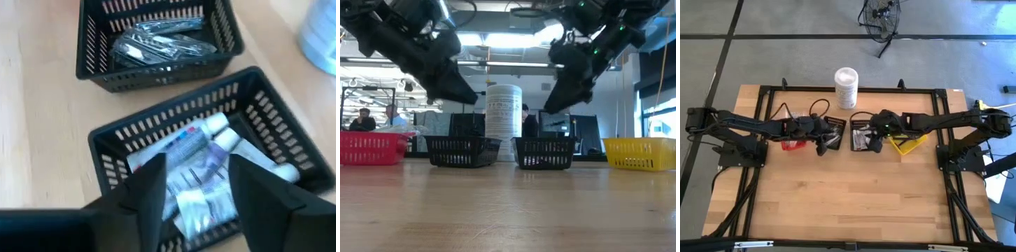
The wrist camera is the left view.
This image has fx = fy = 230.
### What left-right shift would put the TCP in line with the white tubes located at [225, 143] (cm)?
right 3.1 centimetres

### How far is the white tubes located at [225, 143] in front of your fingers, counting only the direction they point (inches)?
3.5 inches

